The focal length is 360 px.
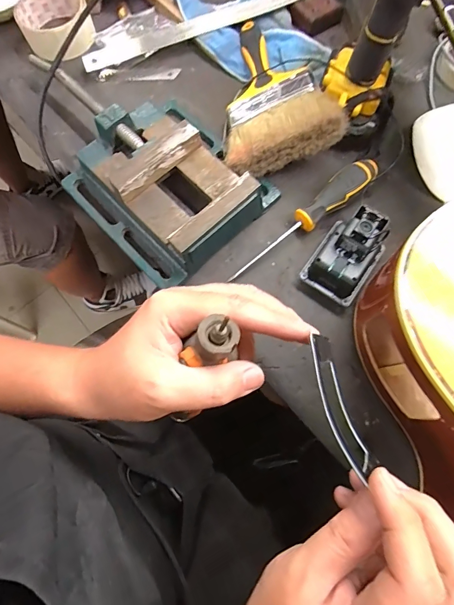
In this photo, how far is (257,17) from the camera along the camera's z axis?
455 mm

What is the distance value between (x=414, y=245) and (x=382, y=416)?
0.526 ft

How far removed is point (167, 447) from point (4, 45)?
1.840 feet

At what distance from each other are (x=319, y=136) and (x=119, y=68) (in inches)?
11.08

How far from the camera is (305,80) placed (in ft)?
1.208

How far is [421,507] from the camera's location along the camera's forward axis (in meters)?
0.188

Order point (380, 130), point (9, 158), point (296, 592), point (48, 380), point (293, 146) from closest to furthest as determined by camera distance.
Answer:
point (296, 592), point (48, 380), point (293, 146), point (380, 130), point (9, 158)

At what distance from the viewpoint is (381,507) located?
180 mm

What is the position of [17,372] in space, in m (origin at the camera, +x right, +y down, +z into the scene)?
(-0.161, 0.054, 0.276)

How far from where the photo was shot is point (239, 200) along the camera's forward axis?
1.089 ft

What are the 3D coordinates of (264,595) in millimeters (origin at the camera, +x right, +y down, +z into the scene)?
(22, 176, 215)

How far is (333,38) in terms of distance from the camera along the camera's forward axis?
1.541 feet

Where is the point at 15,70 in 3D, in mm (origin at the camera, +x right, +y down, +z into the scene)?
(-267, -293, 452)

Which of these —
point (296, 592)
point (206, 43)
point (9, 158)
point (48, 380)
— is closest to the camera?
point (296, 592)

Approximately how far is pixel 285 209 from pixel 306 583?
32.1 cm

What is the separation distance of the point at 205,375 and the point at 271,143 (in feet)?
0.807

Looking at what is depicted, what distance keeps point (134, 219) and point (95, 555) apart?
0.933ft

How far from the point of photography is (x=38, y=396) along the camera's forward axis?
0.267m

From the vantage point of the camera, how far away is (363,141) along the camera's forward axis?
1.294 feet

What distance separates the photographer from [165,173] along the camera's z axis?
373 millimetres

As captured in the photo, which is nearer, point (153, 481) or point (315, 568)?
point (315, 568)

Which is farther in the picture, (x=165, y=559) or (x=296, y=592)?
(x=165, y=559)
